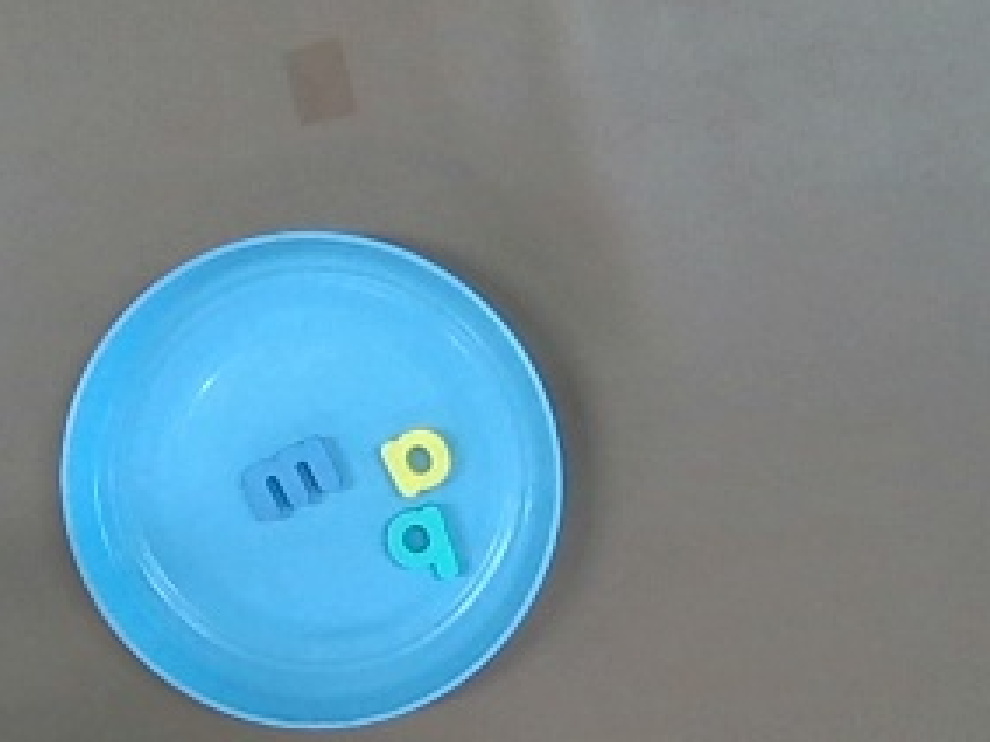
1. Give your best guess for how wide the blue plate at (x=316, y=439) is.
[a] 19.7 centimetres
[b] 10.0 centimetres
[a] 19.7 centimetres
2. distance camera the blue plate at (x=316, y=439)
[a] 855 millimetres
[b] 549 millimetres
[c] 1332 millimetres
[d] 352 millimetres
[b] 549 millimetres
